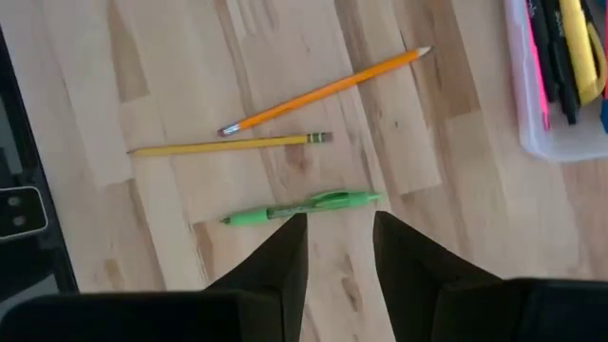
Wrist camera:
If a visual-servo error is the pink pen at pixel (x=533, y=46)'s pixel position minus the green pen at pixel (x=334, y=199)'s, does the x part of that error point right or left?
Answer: Right.
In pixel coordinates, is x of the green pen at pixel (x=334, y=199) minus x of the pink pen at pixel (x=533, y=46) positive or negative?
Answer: Negative.
